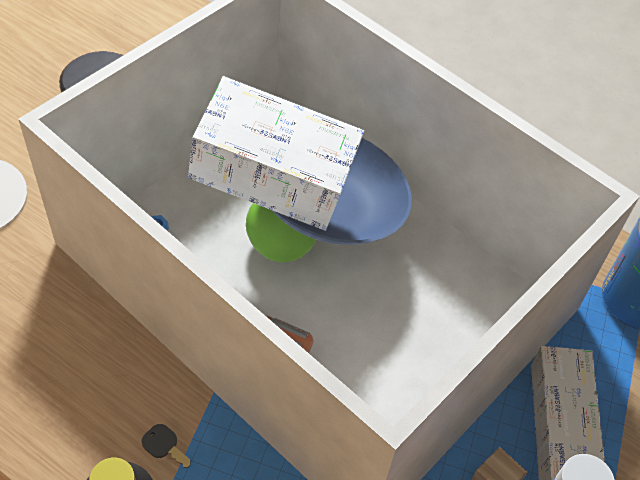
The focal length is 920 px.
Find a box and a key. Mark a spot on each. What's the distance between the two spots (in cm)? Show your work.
Box: at (273, 152), depth ≈ 72.3 cm
Key: at (163, 444), depth ≈ 75.6 cm
Offset across the image ≈ 25.5 cm
Depth offset = 75.6 − 72.3 = 3.3 cm
Straight-line distance = √(offset across the image² + depth offset²) = √(25.5² + 3.3²) = 25.7 cm
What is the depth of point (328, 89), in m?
0.923
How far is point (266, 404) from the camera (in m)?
0.713
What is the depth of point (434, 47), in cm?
222.7
